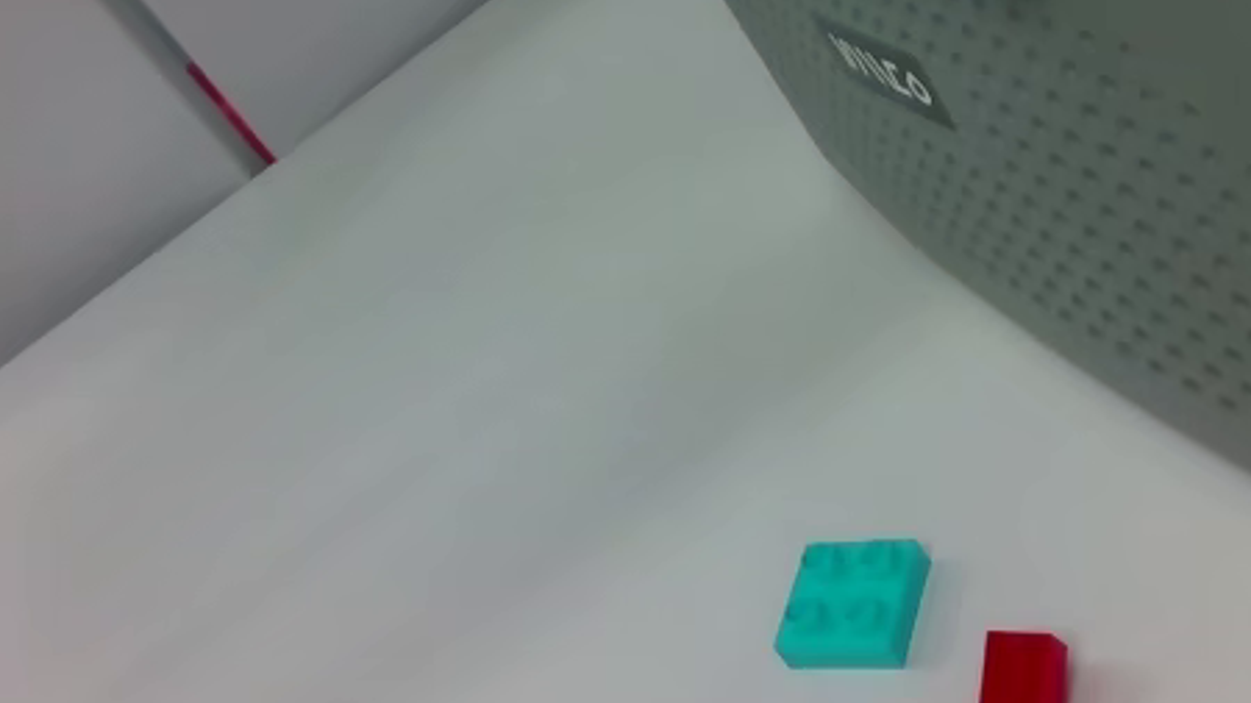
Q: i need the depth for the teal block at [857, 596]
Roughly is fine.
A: 40 centimeters
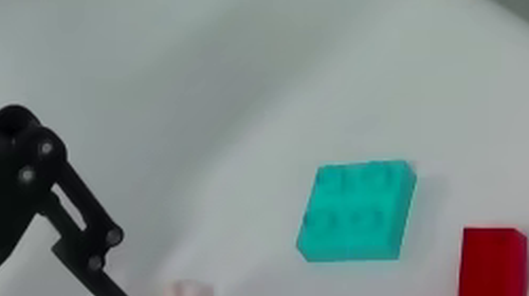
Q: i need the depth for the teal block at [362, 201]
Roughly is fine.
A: 39 centimeters
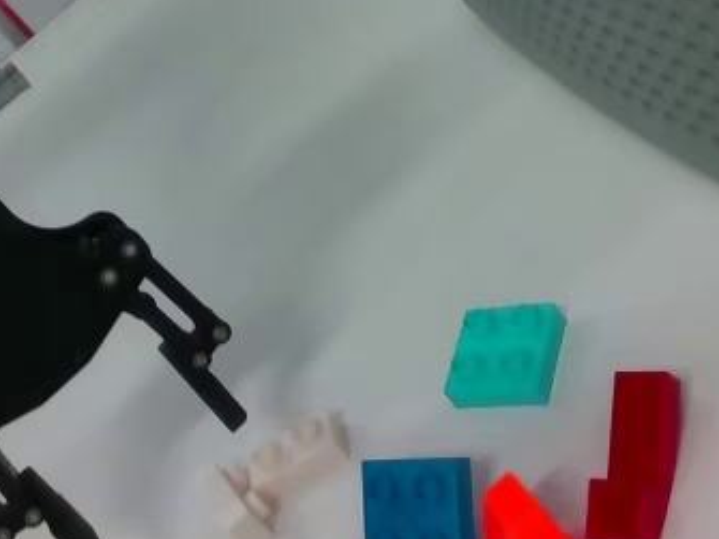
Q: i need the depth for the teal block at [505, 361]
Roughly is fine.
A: 39 centimeters
